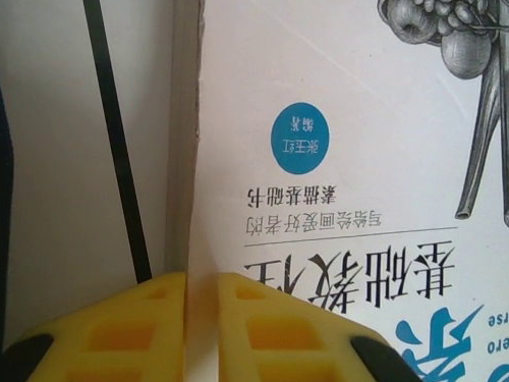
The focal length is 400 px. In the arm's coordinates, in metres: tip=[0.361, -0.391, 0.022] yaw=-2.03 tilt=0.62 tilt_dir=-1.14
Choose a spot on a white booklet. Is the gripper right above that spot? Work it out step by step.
White booklet: at (357, 180)
Going straight down, the gripper lands at: (202, 291)
Error right in the picture ~ 0.041 m
Error up in the picture ~ 0.026 m
Picture right, in the arm's axes = (cos(yaw), sin(yaw)) = (cos(-2.03), sin(-2.03)) = (-0.443, -0.896)
Picture up, in the arm's axes = (-sin(yaw), cos(yaw)) = (0.896, -0.443)
Move = error right * picture right + error up * picture up = 0.041 * (-0.443, -0.896) + 0.026 * (0.896, -0.443) = (0.005, -0.048) m
New position = tip + move = (0.361, -0.391) + (0.005, -0.048) = (0.366, -0.439) m
Distance to move = sqrt(0.005**2 + (-0.048)**2) = 0.048 m
Lined up (within 0.02 m)? 0.048 >= 0.02, so no
